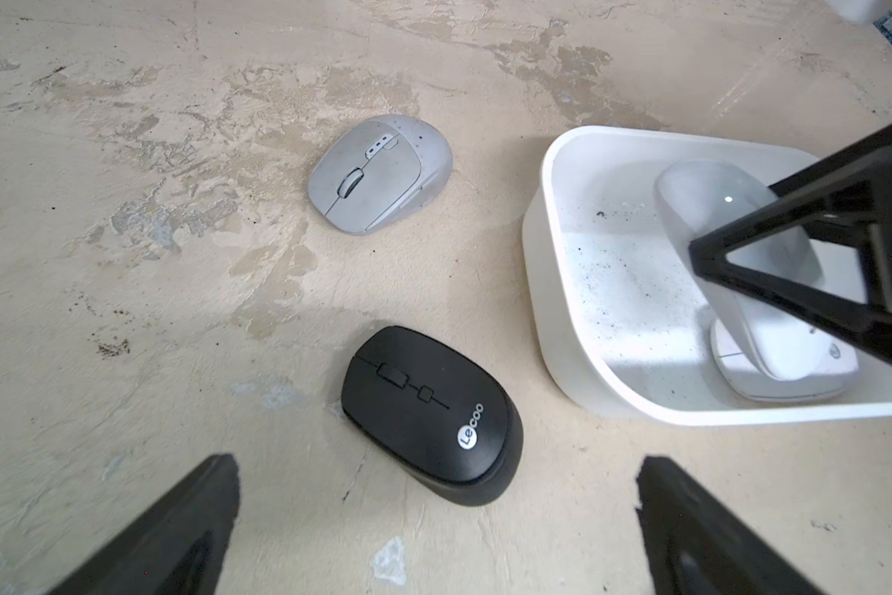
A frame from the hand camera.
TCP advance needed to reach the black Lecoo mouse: 8 cm
